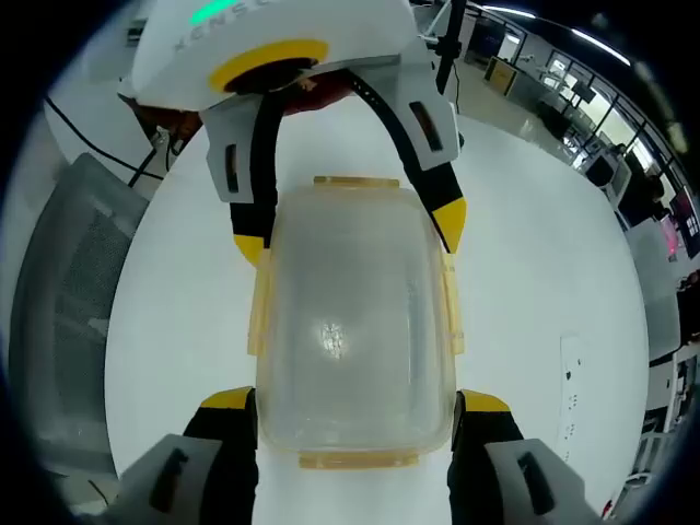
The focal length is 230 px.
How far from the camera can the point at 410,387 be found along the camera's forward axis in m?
0.144

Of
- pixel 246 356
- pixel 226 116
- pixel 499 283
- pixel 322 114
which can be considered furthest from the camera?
pixel 322 114

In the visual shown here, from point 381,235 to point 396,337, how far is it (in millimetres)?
76

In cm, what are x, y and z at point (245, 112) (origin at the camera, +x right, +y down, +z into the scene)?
(-4.9, -7.7, 7.8)

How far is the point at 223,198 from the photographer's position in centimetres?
11.3

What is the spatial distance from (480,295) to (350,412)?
0.167 metres

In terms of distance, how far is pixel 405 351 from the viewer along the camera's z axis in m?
0.155

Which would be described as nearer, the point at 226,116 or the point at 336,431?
the point at 226,116

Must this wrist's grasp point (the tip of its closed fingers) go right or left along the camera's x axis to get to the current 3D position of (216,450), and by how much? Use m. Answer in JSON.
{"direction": "left", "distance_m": 0.054}

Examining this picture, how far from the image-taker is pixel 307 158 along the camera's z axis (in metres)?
0.268

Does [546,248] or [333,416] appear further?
[546,248]

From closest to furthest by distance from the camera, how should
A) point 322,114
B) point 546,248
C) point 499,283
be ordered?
point 499,283 < point 546,248 < point 322,114

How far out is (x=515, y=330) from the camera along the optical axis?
7.70 inches

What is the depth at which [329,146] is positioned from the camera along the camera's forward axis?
0.917ft

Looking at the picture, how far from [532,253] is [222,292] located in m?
0.366

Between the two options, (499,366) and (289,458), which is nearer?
(289,458)

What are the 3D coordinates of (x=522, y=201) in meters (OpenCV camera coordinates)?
(0.262, -0.118, 0.270)

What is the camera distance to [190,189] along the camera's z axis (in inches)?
9.65

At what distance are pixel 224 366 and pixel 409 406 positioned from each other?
15.6 cm

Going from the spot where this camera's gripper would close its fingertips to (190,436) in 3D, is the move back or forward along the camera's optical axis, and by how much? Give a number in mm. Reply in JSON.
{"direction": "back", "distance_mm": 77}

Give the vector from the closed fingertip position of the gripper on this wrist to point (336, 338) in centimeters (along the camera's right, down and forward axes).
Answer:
(-2.2, -1.4, 2.9)

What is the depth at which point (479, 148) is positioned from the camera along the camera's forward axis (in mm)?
312

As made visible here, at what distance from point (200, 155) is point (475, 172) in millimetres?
429

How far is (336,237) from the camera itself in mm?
168

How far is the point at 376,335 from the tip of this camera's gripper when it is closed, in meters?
0.036

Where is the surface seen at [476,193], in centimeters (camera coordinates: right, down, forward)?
(16.7, -11.5, 26.4)

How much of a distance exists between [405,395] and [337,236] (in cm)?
12.4
